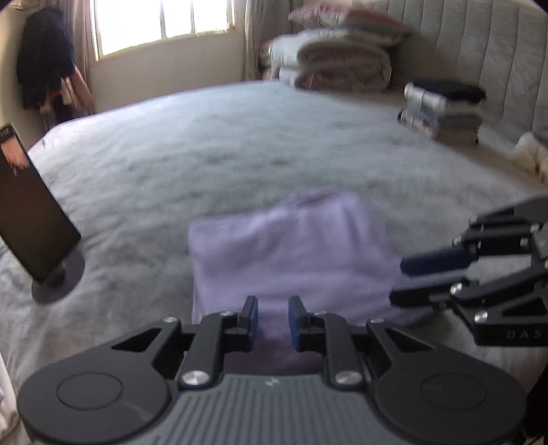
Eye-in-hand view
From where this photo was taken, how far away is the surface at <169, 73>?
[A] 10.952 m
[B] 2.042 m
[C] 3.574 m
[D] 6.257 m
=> B
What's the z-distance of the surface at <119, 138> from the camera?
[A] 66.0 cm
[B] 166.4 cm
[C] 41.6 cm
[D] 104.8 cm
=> A
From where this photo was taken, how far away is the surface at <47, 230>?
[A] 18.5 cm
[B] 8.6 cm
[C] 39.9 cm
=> A
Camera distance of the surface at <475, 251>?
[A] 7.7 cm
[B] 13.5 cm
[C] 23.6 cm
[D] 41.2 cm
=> B
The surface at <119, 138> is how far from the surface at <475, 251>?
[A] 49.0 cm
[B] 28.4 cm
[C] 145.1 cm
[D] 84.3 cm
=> D
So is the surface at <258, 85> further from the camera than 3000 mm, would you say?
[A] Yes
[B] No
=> B
